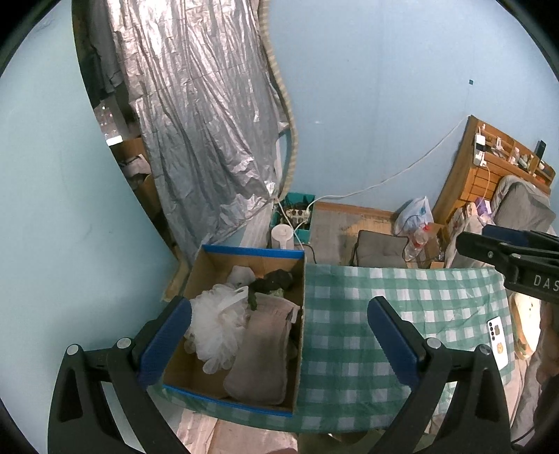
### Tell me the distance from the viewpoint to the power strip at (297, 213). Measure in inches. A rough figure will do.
58

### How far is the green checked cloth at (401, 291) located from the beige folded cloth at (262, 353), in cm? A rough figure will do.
36

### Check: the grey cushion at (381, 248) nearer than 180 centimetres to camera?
Yes.

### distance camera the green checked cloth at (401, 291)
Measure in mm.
447

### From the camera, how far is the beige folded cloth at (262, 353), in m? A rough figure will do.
0.32

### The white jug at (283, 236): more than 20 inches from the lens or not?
Yes.

